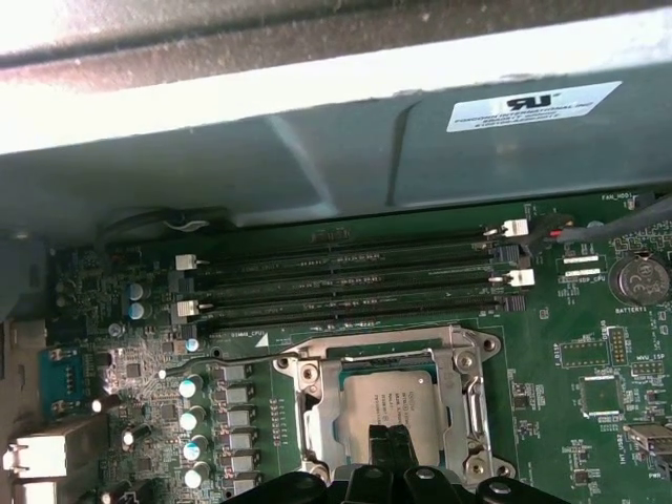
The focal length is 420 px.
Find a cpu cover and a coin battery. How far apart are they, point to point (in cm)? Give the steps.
Cpu cover: at (467, 410), depth: about 18.1 cm
Coin battery: at (638, 278), depth: about 17.6 cm
Gap in the image plane: about 9.2 cm
Depth gap = 18.1 - 17.6 = 0.5 cm
Straight-line distance = sqrt(gap in the image plane^2 + depth gap^2) = sqrt(9.2^2 + 0.5^2) = 9.2 cm
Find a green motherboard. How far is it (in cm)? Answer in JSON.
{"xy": [588, 356], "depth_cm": 18.2}
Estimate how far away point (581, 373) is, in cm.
18.2
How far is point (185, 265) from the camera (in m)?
0.182
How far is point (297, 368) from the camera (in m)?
0.187
